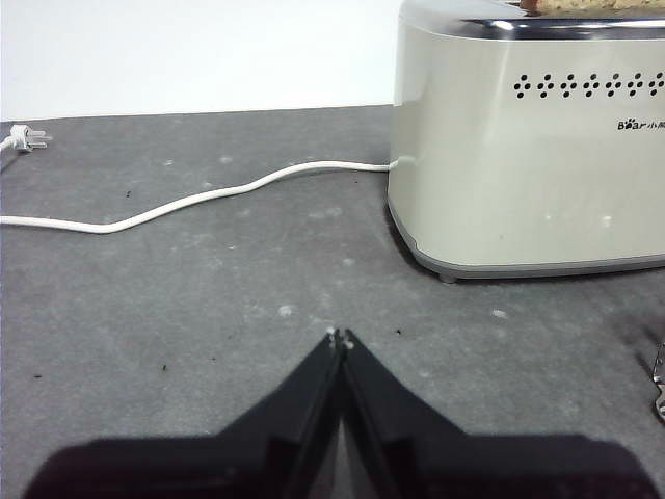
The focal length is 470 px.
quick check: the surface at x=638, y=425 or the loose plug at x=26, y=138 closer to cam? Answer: the surface at x=638, y=425
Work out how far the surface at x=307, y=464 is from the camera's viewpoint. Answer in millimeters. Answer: 81 mm
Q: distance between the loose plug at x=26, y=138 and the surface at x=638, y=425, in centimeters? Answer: 65 cm
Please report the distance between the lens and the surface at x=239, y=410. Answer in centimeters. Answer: 26 cm
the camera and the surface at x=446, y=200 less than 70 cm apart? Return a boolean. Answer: true
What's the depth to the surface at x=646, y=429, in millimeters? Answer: 246 mm
